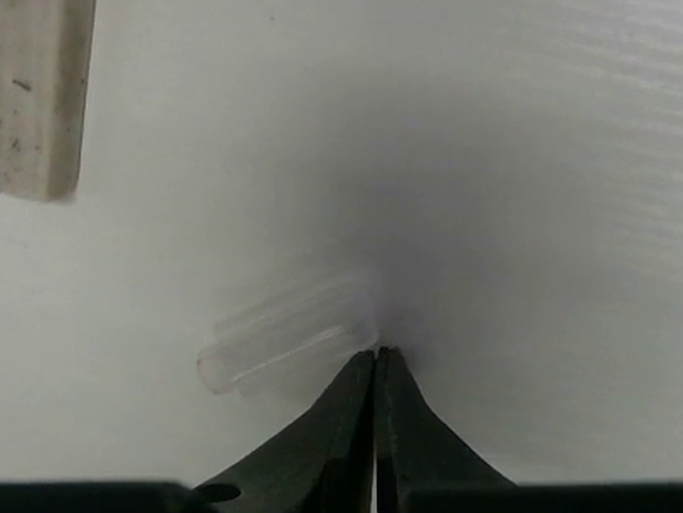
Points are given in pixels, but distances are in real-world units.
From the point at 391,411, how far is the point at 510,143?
5.9cm

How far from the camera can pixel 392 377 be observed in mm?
123

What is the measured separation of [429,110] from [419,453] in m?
0.072

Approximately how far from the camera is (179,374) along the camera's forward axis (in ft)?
0.558

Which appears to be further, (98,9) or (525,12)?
(98,9)

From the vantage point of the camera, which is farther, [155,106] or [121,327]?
[121,327]

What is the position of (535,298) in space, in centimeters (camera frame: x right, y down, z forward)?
(4.1, 0.9, 13.6)

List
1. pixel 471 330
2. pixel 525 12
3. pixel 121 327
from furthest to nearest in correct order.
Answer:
1. pixel 121 327
2. pixel 471 330
3. pixel 525 12

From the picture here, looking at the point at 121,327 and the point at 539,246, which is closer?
the point at 539,246

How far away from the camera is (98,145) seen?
0.159m

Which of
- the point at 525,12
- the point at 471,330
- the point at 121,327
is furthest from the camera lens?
the point at 121,327

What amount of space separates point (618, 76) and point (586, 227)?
29 millimetres

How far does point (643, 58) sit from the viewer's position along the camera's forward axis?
118 mm

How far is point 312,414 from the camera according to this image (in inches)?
4.11

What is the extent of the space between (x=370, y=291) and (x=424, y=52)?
0.051 meters

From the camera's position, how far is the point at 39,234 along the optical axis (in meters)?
0.171

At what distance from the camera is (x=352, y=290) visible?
149 millimetres

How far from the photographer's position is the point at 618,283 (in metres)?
0.130

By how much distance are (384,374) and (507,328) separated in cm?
3.1

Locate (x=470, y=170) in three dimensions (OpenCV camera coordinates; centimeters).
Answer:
(2.6, -1.7, 13.3)

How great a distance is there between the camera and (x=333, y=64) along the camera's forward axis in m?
0.136

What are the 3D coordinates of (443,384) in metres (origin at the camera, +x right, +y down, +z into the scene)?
(0.023, 0.029, 0.148)

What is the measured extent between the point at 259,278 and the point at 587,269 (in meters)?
0.073
